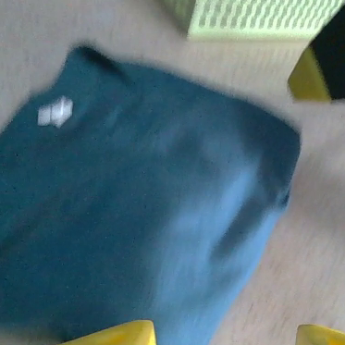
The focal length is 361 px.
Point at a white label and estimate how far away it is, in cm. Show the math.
Position in the image: (55, 112)
Edges: (39, 109), (70, 113)
Size in pixels = sqrt((70 - 39)^2 + (113 - 109)^2) = 31 px
True size: about 1.8 cm
Distance from the camera = focal length * true size / size in pixels = 361 * 1.8 / 31 = 21.0 cm
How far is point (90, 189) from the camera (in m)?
0.18
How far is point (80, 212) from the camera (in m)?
0.18
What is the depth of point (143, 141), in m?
0.21
